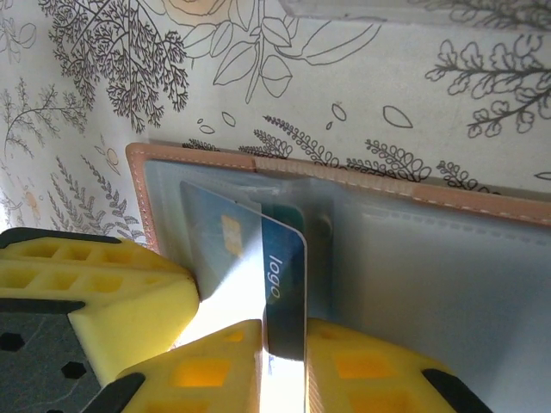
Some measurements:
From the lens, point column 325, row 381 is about 6.0 cm away.
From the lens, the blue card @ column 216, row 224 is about 10.4 cm away.
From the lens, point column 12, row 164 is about 22.0 cm away.
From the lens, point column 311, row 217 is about 8.4 cm away.
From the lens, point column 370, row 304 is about 8.6 cm away.
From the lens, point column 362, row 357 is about 7.1 cm away.
